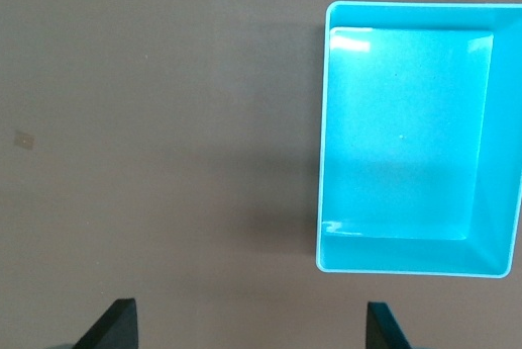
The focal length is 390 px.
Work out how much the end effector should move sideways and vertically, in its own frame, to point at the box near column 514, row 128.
right 29.5cm, then up 7.3cm
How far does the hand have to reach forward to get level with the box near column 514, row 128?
approx. 31.1cm
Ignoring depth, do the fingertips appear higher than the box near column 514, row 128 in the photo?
no
